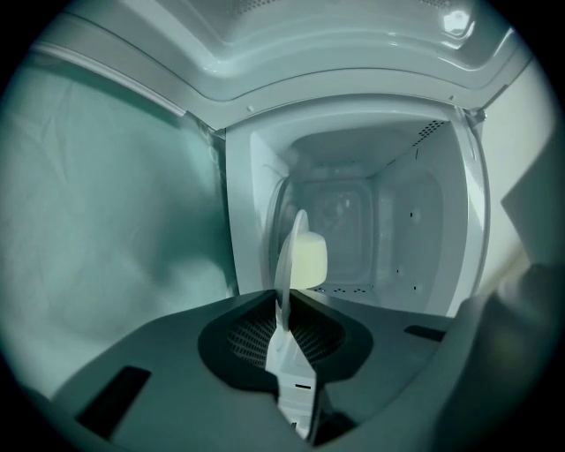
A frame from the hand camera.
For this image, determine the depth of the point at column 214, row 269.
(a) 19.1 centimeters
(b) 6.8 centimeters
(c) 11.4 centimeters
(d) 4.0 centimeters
(c) 11.4 centimeters
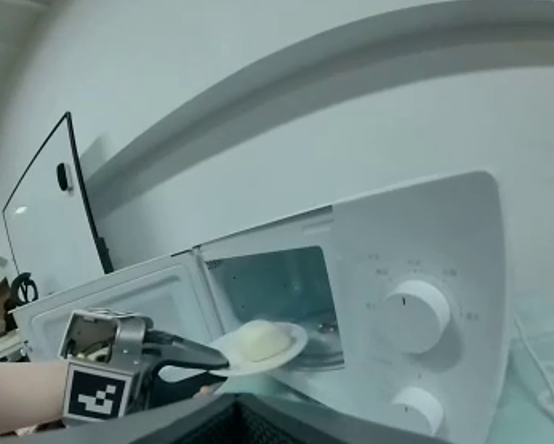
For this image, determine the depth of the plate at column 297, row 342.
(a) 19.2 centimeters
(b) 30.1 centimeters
(b) 30.1 centimeters
